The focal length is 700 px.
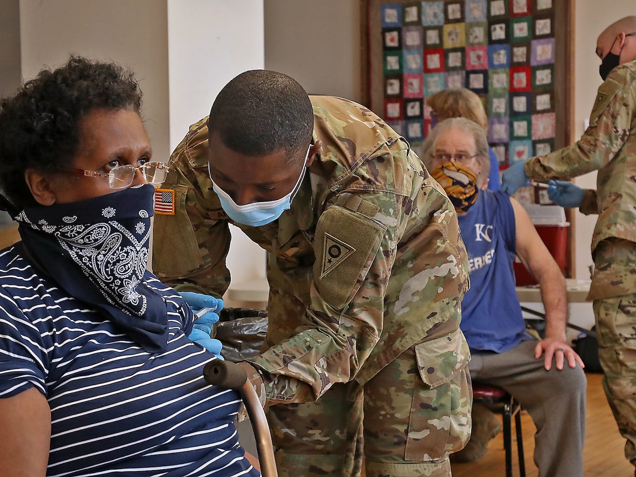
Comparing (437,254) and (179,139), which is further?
(179,139)

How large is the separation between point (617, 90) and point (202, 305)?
2144 mm

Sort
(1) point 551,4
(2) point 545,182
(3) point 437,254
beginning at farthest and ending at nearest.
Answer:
(1) point 551,4 → (2) point 545,182 → (3) point 437,254

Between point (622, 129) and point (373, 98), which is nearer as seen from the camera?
point (622, 129)

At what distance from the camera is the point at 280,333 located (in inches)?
74.6

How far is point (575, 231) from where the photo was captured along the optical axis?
16.2ft

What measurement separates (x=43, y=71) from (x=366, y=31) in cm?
448

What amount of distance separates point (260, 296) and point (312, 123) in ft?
5.87

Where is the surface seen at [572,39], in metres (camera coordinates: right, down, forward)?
(1.79, -1.40, 4.91)

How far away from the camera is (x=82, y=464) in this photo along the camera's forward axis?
1.07m

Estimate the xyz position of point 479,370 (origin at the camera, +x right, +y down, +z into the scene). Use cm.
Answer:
(59, 48, 254)

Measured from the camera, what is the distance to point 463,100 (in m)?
3.44

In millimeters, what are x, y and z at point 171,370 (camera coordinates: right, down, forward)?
(-249, 225, 1188)

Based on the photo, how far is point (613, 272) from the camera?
286 cm

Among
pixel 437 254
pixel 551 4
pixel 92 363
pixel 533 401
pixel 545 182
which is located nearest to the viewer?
pixel 92 363

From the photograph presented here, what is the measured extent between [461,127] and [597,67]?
2.61 m

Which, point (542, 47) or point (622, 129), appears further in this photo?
point (542, 47)

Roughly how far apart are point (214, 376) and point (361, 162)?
607mm

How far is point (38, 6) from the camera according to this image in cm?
299

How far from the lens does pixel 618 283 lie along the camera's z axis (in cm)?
283

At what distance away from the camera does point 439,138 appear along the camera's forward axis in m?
2.81

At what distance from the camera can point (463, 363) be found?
5.76 ft

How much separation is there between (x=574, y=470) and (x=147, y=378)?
185cm
